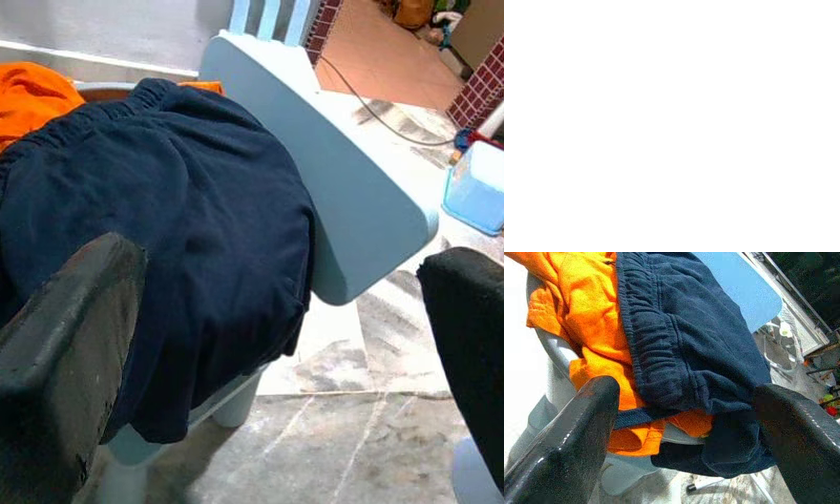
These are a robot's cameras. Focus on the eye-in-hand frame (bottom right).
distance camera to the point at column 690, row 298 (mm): 235
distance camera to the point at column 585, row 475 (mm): 67
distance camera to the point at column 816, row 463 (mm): 60
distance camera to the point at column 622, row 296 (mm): 192
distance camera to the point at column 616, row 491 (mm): 647
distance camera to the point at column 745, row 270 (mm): 414
